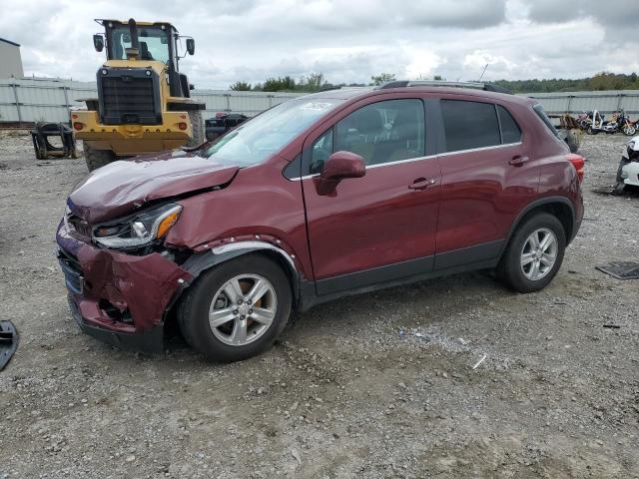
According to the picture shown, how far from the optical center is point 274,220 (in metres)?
3.25

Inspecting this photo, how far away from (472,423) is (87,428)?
6.89 feet

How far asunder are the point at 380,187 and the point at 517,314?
1677 mm

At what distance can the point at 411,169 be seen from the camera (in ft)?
12.4

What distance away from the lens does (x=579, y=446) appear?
2.64 metres

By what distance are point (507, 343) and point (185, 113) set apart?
8259mm

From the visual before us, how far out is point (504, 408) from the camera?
2.95 m

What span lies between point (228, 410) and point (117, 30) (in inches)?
410

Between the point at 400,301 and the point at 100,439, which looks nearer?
the point at 100,439

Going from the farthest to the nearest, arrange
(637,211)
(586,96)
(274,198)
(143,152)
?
(586,96) → (143,152) → (637,211) → (274,198)

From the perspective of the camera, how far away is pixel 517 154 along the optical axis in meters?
4.29

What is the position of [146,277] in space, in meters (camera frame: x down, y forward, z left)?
(0.22, 2.95, 1.01)

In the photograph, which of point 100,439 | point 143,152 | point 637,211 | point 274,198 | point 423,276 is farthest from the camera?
point 143,152

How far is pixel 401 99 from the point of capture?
3.90 m

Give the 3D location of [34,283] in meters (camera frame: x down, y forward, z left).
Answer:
(0.42, 4.77, 2.68)

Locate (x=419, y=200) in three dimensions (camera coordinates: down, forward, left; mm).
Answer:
(-295, 3799, -751)

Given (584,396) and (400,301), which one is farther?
(400,301)

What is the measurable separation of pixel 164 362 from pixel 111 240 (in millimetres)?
897

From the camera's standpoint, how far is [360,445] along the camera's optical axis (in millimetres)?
2627

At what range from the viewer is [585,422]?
2838 millimetres

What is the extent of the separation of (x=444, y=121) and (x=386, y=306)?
1.60 metres

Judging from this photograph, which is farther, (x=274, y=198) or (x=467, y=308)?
(x=467, y=308)

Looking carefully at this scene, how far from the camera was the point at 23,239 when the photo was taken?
20.5 feet
